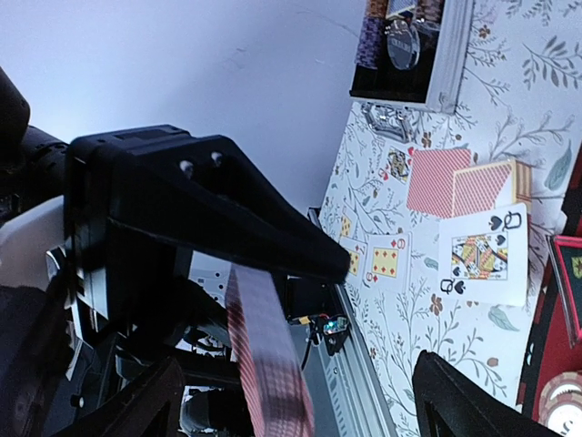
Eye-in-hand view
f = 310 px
Point 255,305 has a depth from the camera of 8.1 cm.
Checking point 40,311 against point 326,337, the farther from the camera turns out to be point 326,337.
Along the camera's viewing axis, point 290,54 is 49.7 cm out.
The photo places point 228,205 at a depth of 9.3 cm.
In camera coordinates, point 487,37 has a depth of 20.1 cm.
